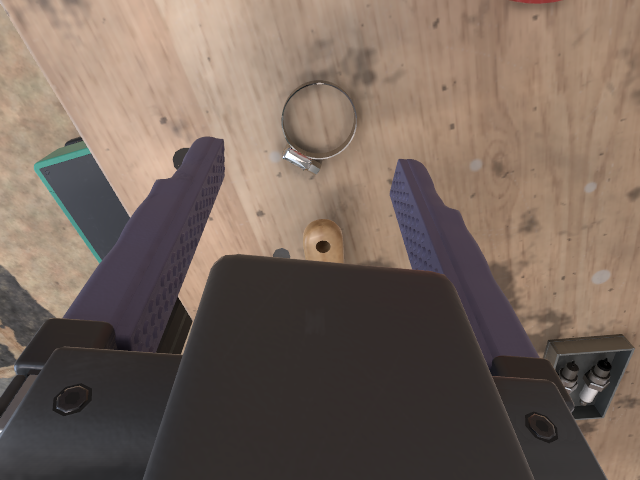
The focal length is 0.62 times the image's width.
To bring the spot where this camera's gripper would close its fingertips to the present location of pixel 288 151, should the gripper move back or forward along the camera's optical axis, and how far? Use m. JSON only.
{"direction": "forward", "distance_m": 0.066}

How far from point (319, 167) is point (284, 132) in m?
0.03

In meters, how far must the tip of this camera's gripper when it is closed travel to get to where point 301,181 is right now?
0.09

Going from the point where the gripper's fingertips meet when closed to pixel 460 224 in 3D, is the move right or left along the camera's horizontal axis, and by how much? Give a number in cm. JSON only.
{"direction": "right", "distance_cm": 4.8}

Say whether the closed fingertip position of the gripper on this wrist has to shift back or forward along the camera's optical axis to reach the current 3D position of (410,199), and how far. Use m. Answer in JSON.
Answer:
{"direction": "back", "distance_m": 0.024}

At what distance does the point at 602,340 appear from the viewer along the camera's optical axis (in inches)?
12.85

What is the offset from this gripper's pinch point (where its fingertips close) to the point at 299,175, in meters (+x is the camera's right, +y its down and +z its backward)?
(-0.009, -0.010, -0.086)

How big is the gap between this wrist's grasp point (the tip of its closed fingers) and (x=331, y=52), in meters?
0.09

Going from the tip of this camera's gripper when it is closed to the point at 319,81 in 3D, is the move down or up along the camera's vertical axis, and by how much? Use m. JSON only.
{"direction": "up", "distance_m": 0.056}

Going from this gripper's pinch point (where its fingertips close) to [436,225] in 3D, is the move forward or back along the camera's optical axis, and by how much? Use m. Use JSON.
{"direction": "back", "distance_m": 0.042}

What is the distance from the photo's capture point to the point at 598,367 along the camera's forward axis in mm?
331

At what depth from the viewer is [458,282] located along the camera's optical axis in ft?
0.34

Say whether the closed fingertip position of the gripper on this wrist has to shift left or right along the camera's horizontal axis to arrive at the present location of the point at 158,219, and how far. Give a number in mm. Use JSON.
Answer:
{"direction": "left", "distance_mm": 39}

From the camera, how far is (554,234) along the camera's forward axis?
10.96 inches

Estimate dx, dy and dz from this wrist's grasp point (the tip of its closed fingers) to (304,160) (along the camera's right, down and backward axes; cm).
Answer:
(-0.5, -1.6, -6.9)

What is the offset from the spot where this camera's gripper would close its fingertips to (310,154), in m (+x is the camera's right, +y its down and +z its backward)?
(-0.002, -0.021, -0.073)

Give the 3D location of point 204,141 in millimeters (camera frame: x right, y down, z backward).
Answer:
(-43, -37, -152)

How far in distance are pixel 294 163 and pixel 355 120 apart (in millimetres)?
42

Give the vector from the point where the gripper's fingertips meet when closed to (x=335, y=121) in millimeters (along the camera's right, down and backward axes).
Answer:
(13, -39, -69)
